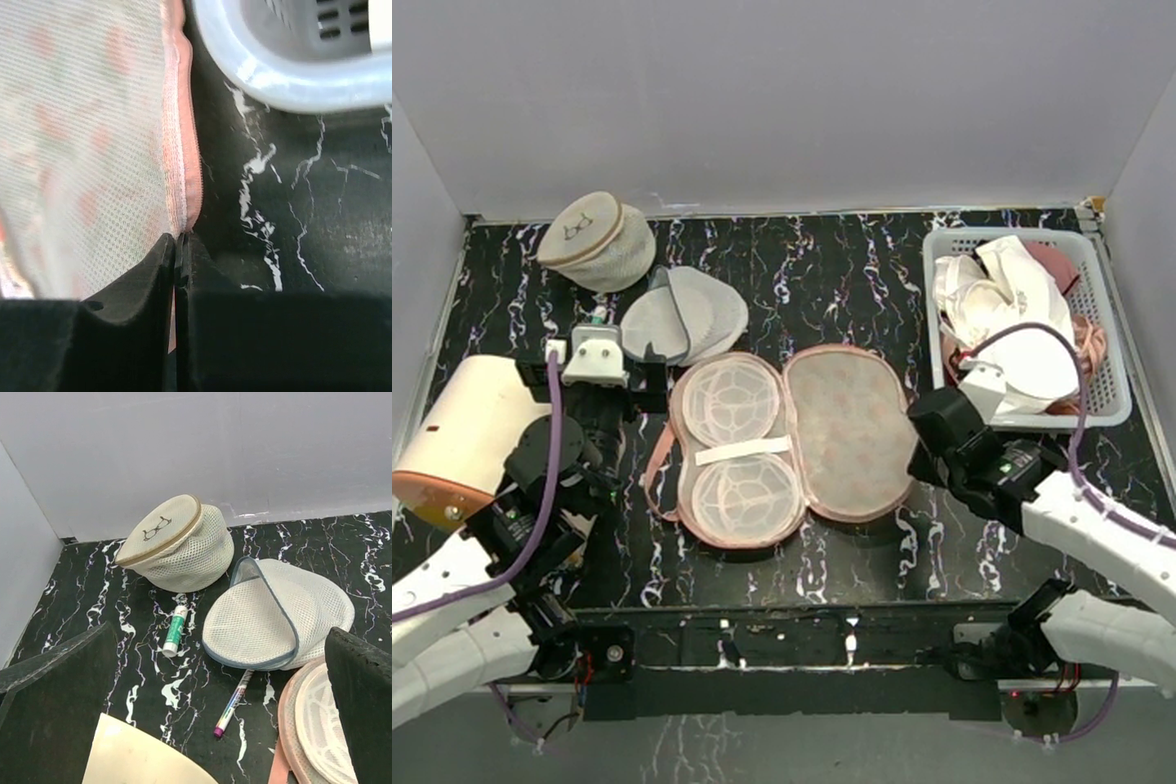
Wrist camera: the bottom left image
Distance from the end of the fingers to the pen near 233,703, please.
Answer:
11.9 inches
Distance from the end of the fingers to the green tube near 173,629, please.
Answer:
14.3 inches
